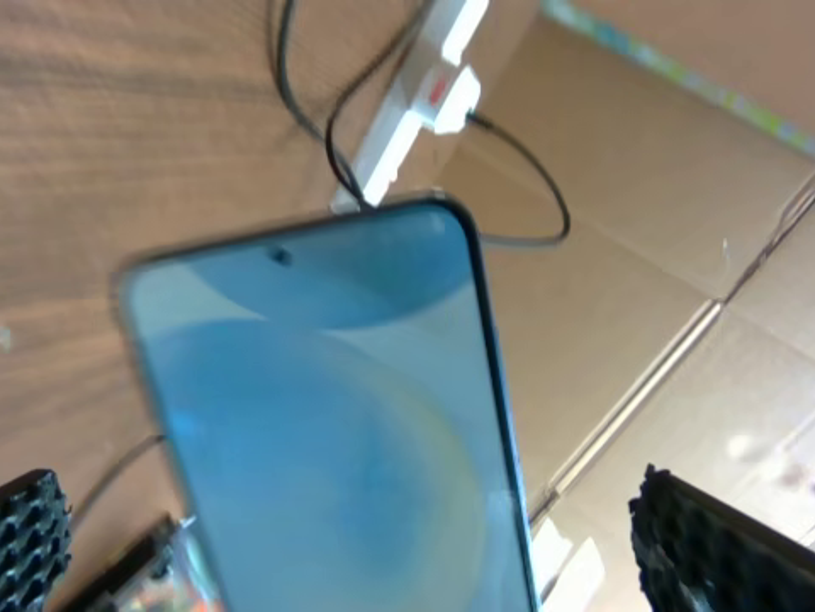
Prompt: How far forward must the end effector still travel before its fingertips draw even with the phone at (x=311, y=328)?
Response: 0.04 meters

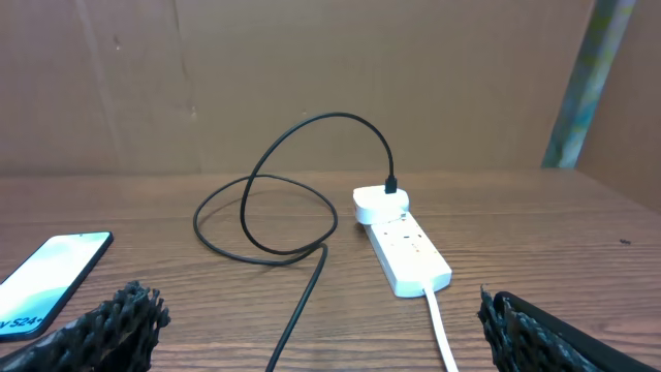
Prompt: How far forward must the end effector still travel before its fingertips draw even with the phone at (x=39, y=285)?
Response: 0.19 meters

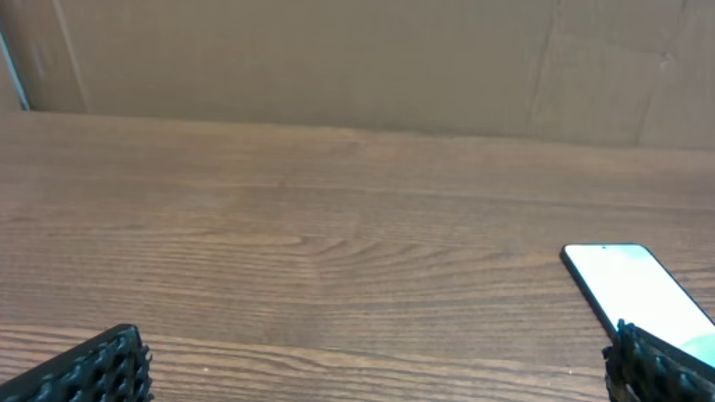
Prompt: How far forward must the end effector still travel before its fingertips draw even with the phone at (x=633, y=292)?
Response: 0.20 meters

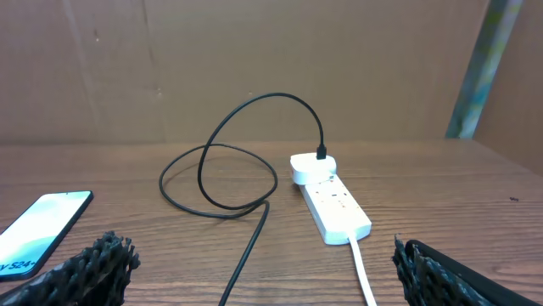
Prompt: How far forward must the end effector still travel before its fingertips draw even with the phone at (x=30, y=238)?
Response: 0.19 meters

